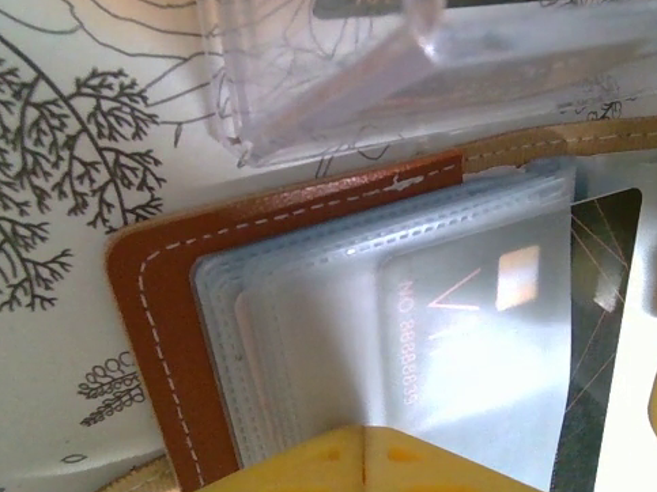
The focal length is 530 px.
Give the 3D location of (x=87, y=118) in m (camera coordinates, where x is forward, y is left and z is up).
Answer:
(0.067, 0.030, 0.016)

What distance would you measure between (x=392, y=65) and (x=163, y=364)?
56mm

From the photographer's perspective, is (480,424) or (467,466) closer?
(467,466)

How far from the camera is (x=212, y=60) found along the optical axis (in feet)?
0.230

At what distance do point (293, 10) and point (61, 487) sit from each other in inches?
3.17

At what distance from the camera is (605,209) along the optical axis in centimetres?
9.3

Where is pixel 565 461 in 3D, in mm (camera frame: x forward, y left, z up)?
(117, -54, -49)

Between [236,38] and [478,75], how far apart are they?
4.1 centimetres

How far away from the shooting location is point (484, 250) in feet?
0.282

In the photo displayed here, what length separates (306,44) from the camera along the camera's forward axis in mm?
74

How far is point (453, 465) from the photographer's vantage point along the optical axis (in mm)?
73

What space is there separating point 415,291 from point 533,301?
0.082 ft

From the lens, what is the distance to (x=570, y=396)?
10.8 cm

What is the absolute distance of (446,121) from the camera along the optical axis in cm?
8.8

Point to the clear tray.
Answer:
[321, 87]

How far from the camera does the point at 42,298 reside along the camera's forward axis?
73 mm
